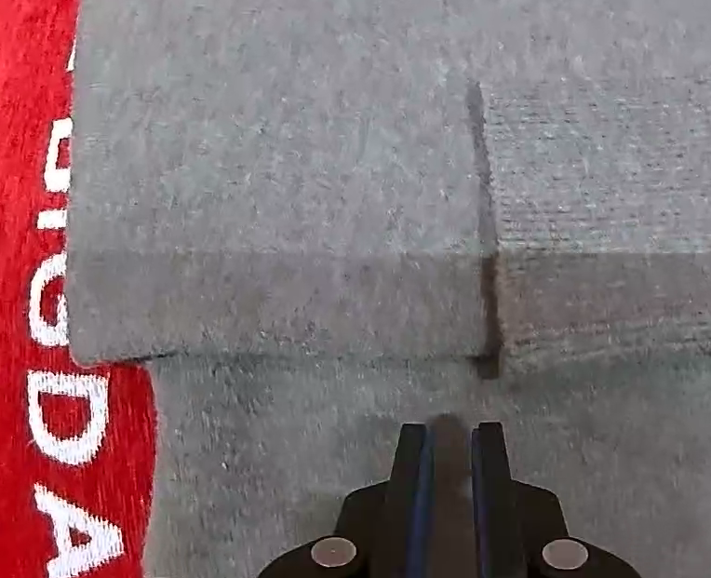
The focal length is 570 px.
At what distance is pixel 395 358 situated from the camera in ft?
0.453

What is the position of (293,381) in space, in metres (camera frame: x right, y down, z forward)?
(-0.016, 0.023, 0.142)

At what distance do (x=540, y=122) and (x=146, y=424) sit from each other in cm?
13.9

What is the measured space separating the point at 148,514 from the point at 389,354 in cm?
9.0

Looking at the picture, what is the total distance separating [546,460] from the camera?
12.9 cm

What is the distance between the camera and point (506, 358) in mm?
129

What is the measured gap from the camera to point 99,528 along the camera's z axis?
0.156m

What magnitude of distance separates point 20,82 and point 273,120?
0.412 feet

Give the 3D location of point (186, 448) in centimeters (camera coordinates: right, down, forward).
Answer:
(-4.5, 4.1, 13.9)

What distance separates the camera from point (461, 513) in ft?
0.426

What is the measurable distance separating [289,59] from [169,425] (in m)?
0.106

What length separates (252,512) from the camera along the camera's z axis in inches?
5.24

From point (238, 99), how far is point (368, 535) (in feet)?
0.398

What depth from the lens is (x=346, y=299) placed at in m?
0.139

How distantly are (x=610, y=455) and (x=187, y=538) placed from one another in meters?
0.109

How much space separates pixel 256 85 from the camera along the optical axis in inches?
6.09

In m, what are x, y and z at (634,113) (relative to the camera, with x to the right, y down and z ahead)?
(0.074, -0.048, 0.136)

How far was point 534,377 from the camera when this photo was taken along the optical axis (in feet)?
0.432
